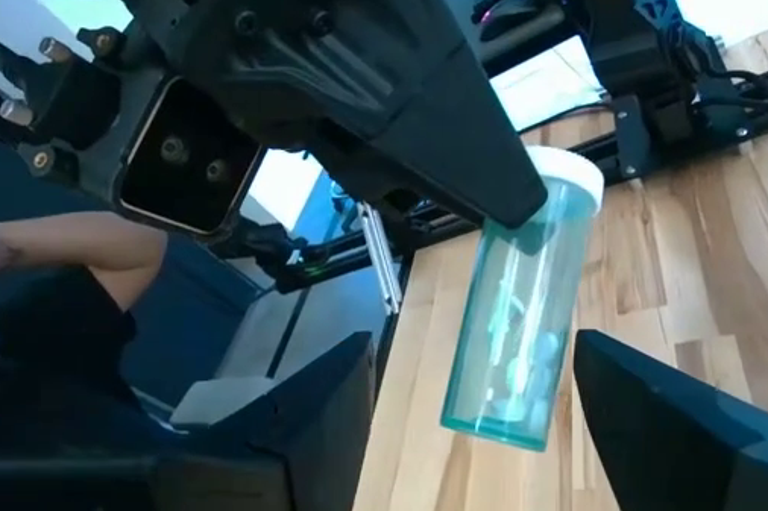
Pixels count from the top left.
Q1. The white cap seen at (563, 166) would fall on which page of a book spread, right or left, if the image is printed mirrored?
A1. left

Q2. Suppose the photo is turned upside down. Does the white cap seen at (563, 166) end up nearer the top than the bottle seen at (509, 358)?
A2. no

